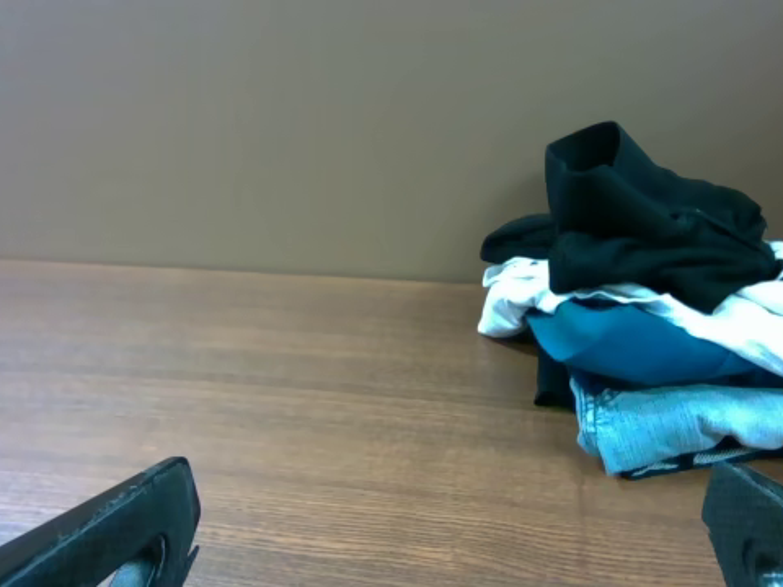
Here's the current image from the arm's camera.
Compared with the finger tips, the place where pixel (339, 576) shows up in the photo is lower.
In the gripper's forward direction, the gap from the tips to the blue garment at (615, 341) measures 0.232 meters.
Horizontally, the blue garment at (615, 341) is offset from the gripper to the right.
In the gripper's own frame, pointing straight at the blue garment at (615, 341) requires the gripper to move down.
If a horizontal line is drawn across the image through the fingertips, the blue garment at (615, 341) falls above it.
